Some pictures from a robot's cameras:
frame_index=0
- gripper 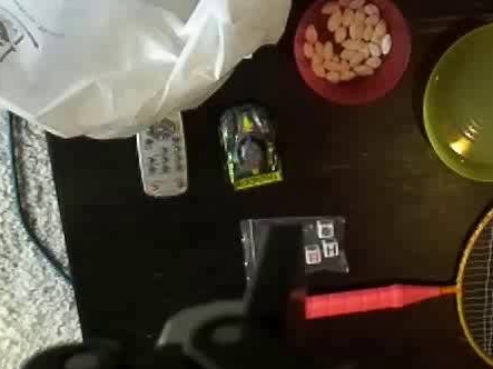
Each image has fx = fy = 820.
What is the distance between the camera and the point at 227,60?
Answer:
Approximately 560 millimetres.
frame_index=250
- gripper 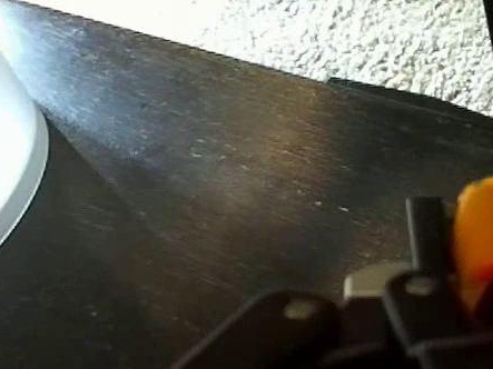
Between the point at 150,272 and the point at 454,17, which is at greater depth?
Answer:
The point at 454,17.
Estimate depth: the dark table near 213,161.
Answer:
Approximately 370 millimetres.
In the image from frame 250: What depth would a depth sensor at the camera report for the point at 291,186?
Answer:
Approximately 345 millimetres.
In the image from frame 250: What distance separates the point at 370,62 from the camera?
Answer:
Approximately 1046 millimetres.
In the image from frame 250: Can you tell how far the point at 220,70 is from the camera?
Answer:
Approximately 409 millimetres.
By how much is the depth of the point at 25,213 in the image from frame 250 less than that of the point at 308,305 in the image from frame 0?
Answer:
598 millimetres.
